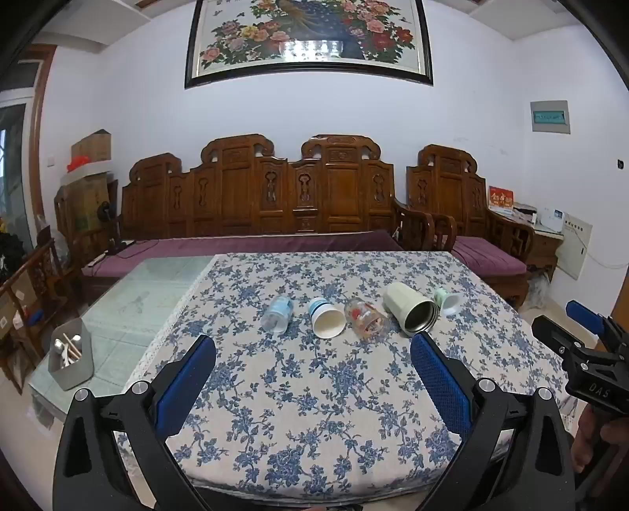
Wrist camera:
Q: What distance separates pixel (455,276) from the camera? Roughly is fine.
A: 0.7 meters
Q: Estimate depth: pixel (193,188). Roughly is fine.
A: 1.5 meters
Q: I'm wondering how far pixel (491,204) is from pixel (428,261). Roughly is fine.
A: 1.2 meters
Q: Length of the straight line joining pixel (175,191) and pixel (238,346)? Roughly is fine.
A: 1.5 meters
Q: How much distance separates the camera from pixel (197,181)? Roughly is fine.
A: 1.5 meters
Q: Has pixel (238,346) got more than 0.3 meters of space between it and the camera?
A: yes
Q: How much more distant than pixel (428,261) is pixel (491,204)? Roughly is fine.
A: 0.6 meters
